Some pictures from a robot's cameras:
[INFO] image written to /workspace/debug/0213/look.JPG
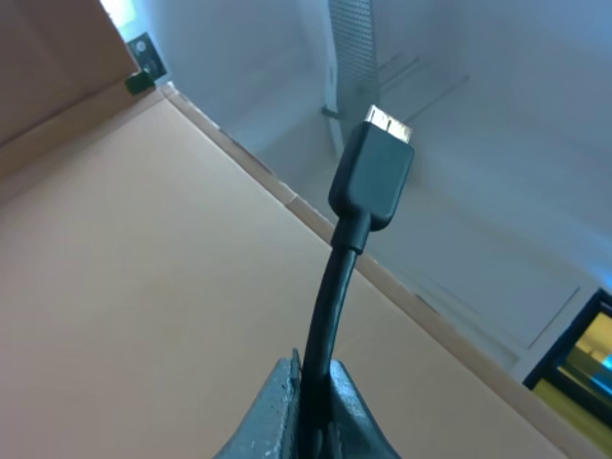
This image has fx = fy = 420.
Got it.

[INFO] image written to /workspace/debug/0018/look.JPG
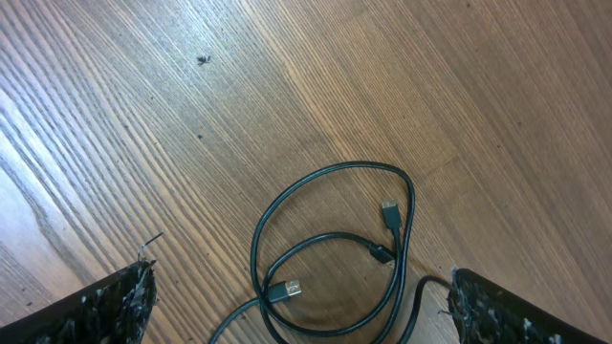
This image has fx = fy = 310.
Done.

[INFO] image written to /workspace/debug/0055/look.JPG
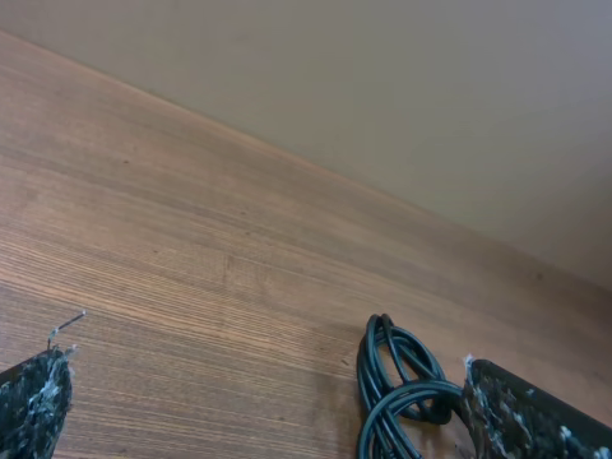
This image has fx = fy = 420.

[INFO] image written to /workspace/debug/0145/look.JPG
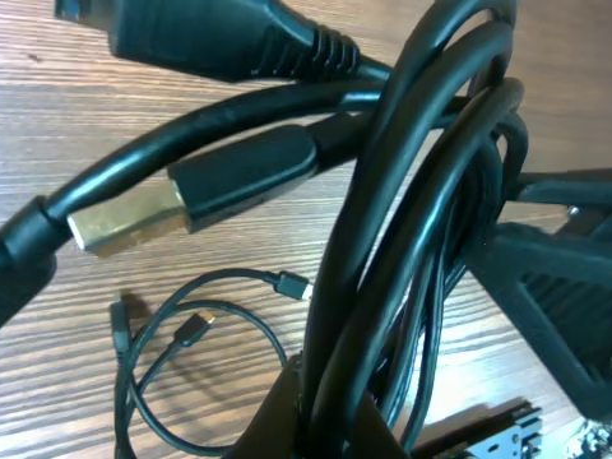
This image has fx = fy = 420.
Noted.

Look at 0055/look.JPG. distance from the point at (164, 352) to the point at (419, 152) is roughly 1.7 ft
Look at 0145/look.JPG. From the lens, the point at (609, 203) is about 0.5 ft away.
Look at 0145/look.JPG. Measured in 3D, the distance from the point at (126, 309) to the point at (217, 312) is 0.2 ft.
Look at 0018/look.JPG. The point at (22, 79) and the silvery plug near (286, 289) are 0.9 ft apart.
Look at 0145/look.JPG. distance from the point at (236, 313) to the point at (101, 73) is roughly 0.6 ft
